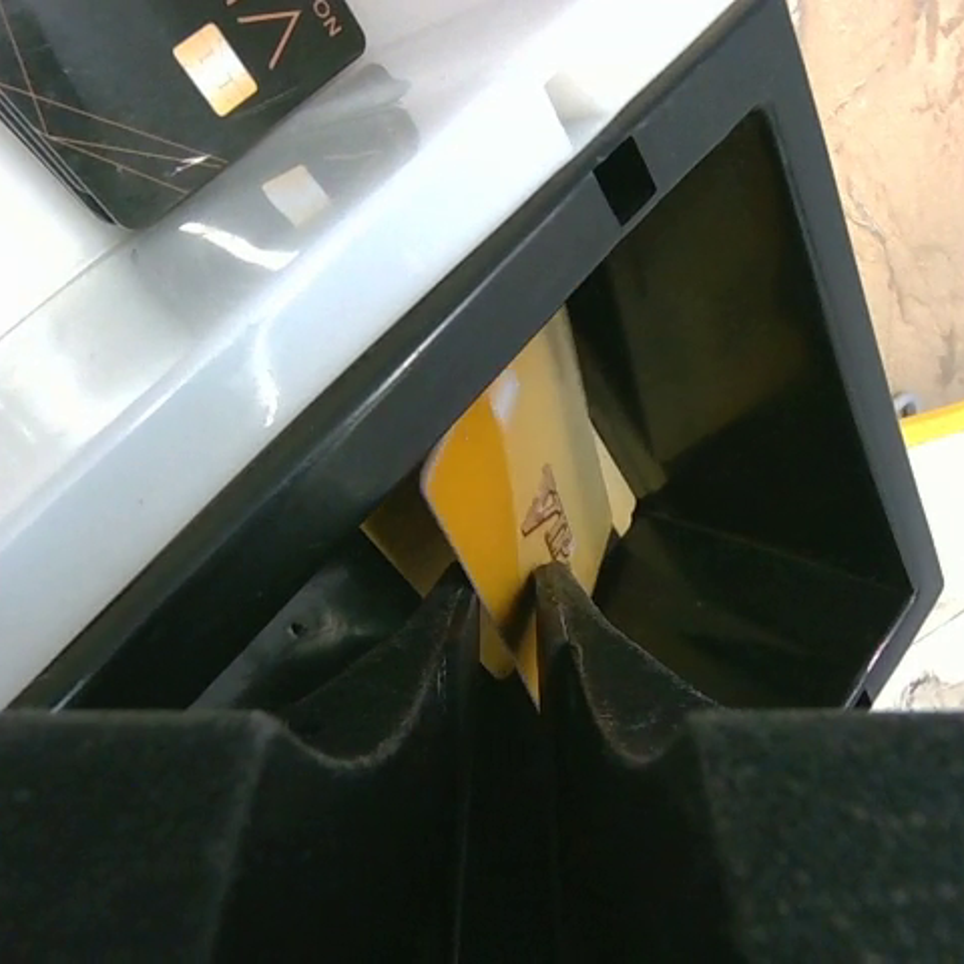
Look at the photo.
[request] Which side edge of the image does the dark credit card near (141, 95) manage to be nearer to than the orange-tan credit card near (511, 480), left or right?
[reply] Left
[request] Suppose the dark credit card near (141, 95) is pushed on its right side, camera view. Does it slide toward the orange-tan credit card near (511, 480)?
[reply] No
